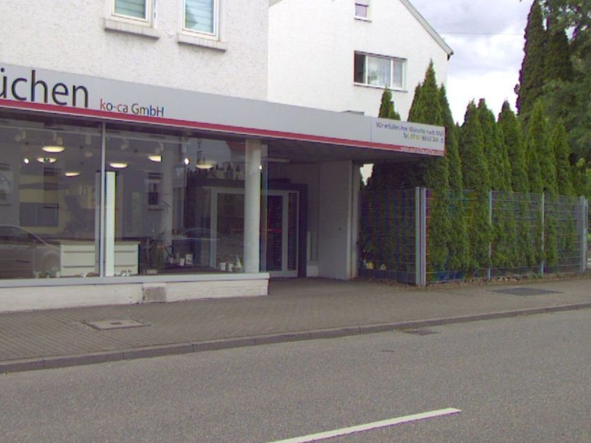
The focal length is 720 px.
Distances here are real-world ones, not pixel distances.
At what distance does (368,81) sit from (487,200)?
16068mm

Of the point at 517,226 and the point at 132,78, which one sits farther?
the point at 517,226

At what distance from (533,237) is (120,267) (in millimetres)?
12205

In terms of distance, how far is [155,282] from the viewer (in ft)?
39.5

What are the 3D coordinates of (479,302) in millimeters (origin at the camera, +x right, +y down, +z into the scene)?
(3161, 1376, 13662)

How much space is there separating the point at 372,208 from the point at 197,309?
8026 millimetres

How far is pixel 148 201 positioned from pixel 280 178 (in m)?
3.73

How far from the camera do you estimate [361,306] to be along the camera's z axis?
1237 cm

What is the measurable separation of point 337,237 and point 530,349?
364 inches

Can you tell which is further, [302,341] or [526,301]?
[526,301]

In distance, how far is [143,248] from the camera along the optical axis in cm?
1498

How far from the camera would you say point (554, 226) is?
21275 millimetres

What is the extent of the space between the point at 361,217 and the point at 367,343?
905cm

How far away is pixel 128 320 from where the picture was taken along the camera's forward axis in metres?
9.74

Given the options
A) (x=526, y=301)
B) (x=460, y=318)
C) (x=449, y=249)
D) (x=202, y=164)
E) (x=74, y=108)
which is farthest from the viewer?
(x=202, y=164)

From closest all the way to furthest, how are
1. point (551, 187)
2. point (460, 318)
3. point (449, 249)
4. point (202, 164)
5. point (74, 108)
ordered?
1. point (74, 108)
2. point (460, 318)
3. point (449, 249)
4. point (551, 187)
5. point (202, 164)

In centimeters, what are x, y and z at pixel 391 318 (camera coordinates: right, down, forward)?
(141, 143, 1152)

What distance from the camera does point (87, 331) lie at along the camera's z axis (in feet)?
28.7

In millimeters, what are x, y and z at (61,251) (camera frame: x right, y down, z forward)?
(-4212, 525, 12492)

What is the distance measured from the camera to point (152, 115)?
11418mm

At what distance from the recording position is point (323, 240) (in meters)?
18.7

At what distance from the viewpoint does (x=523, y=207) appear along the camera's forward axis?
20.1 m
